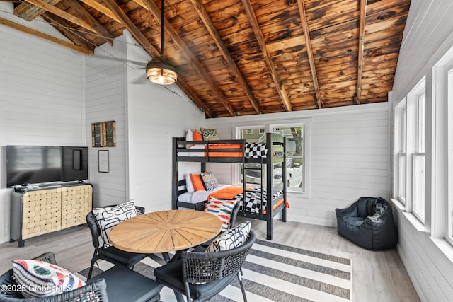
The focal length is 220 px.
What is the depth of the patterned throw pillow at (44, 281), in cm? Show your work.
Edges: (16, 281), (84, 281)
Actual size ≈ 34.4 cm
Size in pixels = 84 - 16 = 68 px
Distance = focal length * actual size / size in pixels = 220 * 34.4 / 68 = 111.3 cm
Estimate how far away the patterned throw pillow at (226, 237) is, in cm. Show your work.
Edges: (205, 252), (250, 228)
Actual size ≈ 37.0 cm
Size in pixels = sqrt((250 - 205)^2 + (252 - 228)^2) = 51 px
Distance = focal length * actual size / size in pixels = 220 * 37.0 / 51 = 159.6 cm
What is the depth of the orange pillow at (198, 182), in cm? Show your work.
Edges: (194, 173), (200, 190)
Actual size ≈ 36.8 cm
Size in pixels = sqrt((200 - 194)^2 + (190 - 173)^2) = 18 px
Distance = focal length * actual size / size in pixels = 220 * 36.8 / 18 = 449.8 cm
